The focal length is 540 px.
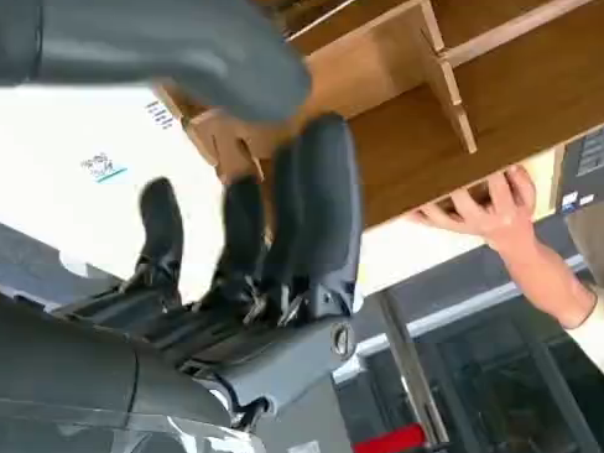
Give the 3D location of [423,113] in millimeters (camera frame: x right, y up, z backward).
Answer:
(60, 56, -265)

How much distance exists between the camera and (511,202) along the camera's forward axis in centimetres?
54.3

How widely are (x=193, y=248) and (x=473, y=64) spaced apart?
1.041 ft

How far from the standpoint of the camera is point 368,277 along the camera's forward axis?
2.377ft

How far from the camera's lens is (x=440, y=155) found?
252 millimetres

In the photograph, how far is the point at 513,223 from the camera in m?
0.57

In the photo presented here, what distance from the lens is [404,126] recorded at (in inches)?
10.54

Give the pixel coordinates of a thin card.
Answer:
[317,0]

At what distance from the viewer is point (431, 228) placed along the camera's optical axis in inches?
24.10

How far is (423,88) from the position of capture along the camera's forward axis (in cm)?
27.1

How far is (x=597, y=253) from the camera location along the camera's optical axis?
2.949 feet

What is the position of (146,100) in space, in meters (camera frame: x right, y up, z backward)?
(-0.087, 0.070, -0.299)
